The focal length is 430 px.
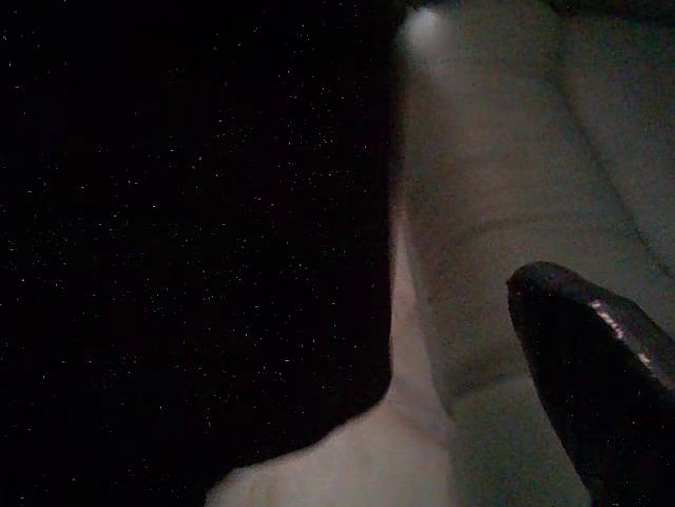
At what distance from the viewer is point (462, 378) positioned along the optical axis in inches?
15.85

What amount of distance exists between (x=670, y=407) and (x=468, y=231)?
380 millimetres

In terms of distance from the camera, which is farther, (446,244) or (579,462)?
(446,244)

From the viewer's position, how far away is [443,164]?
0.47 meters

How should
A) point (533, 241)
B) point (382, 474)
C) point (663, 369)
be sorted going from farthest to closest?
1. point (382, 474)
2. point (533, 241)
3. point (663, 369)

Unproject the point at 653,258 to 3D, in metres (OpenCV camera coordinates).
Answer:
(0.317, 0.010, 0.422)

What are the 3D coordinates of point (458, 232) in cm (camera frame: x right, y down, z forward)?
(12.3, -1.6, 43.3)

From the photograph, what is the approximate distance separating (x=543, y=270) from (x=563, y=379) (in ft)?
0.07

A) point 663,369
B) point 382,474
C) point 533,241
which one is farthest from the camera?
point 382,474

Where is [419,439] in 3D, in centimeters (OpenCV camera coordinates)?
(12.5, 29.5, 65.1)

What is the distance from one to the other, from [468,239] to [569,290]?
1.173ft

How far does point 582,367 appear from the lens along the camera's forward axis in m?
0.07

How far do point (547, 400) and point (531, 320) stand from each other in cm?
1.6

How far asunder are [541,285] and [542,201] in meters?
0.38

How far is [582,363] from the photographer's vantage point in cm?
7.2

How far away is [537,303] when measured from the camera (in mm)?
85

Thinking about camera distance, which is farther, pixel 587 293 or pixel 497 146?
pixel 497 146

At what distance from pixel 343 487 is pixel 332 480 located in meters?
0.02

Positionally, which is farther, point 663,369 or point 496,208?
point 496,208

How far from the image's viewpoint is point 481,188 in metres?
0.44

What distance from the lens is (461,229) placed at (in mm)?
431

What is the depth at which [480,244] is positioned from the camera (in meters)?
0.41

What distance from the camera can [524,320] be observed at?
90 mm
